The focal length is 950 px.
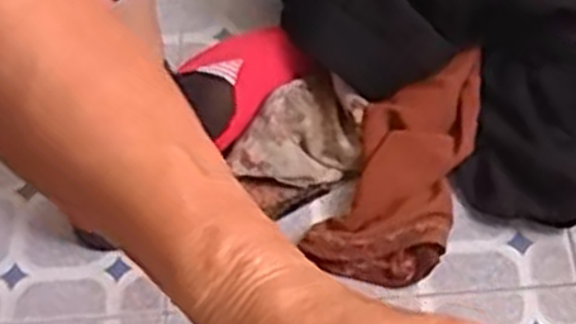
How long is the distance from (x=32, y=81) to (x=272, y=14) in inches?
21.21

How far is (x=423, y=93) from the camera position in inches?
29.29

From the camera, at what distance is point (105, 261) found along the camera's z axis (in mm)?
722

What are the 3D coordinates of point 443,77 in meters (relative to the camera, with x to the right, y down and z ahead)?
(0.124, -0.067, 0.747)

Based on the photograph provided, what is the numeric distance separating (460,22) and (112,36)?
444 mm

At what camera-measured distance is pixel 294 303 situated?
0.296 meters

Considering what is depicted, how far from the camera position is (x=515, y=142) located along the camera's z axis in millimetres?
719

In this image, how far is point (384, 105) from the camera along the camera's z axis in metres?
0.743

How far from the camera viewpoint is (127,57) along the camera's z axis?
359 millimetres

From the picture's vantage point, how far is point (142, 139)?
335 millimetres

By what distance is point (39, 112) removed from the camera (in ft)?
1.127

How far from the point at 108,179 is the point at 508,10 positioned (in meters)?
0.510

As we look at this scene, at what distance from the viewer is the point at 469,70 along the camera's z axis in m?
0.760

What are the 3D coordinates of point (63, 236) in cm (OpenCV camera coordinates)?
(-16.6, 5.5, 73.8)

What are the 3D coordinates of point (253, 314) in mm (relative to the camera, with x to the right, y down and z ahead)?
(-10, 47, 299)

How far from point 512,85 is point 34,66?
0.496m

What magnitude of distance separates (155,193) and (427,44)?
0.440m

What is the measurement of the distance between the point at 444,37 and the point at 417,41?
0.040m
